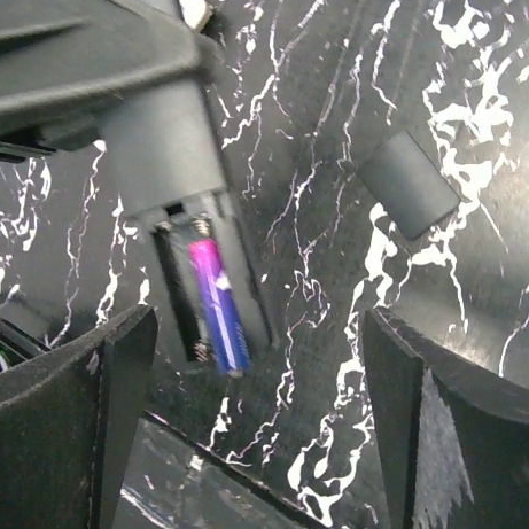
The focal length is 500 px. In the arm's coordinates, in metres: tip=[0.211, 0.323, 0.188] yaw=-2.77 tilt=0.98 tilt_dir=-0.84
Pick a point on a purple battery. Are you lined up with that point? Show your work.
Purple battery: pixel (225, 331)
Going straight down, the gripper lands at: (273, 314)
Gap right in the image ≈ -0.009 m
Gap up in the image ≈ -0.005 m
Image right, in the arm's axes = (cos(yaw), sin(yaw)) = (cos(-2.77), sin(-2.77)) = (-0.932, -0.363)
Image up, in the arm's axes = (-sin(yaw), cos(yaw)) = (0.363, -0.932)
Move = gap right × image right + gap up × image up = -0.009 × (-0.932, -0.363) + (-0.005) × (0.363, -0.932) = (0.007, 0.008) m
New position = tip + move = (0.211, 0.323) + (0.007, 0.008) = (0.218, 0.331) m
Distance to move = √(0.007² + 0.008²) = 0.011 m
Lined up (within 0.02 m)? 0.011 < 0.02, so yes
